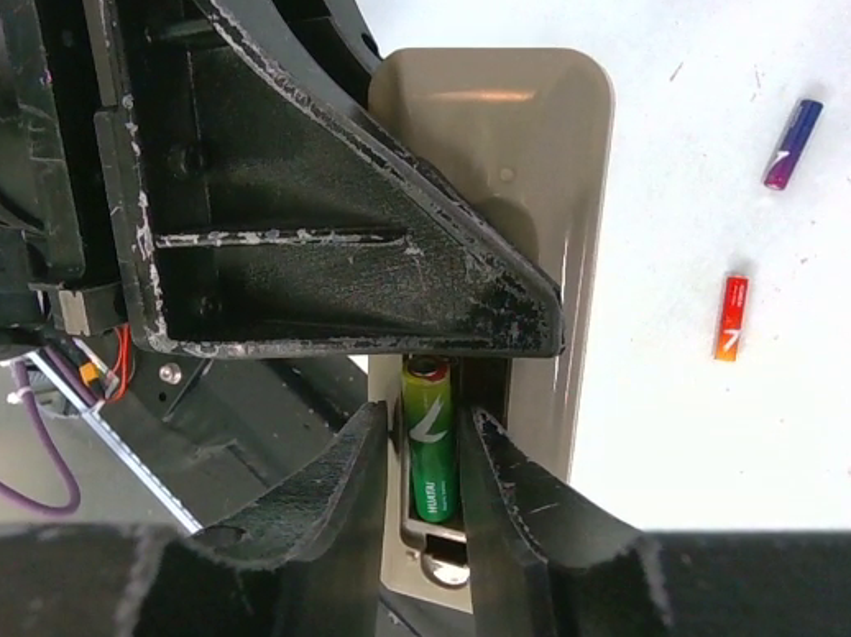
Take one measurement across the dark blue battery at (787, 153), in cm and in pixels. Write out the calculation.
True size ~ 4.4 cm
Edge pixels: (772, 187), (812, 101)
Apparent size = sqrt((812 - 772)**2 + (187 - 101)**2) = 95 px
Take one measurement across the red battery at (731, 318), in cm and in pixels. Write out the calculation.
True size ~ 4.2 cm
Edge pixels: (724, 359), (739, 277)
Apparent size = sqrt((739 - 724)**2 + (359 - 277)**2) = 83 px
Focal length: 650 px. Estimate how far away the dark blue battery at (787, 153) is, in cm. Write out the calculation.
Depth = focal length * true size / apparent size = 650 * 4.4 / 95 = 30.1 cm
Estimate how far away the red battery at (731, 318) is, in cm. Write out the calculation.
Depth = focal length * true size / apparent size = 650 * 4.2 / 83 = 32.9 cm
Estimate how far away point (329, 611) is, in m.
0.066
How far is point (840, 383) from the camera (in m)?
0.317
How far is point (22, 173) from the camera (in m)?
0.152
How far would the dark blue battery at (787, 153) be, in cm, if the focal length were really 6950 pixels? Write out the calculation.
Depth = focal length * true size / apparent size = 6950 * 4.4 / 95 = 321.9 cm
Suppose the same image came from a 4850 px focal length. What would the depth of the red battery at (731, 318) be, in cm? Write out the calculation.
Depth = focal length * true size / apparent size = 4850 * 4.2 / 83 = 245.4 cm
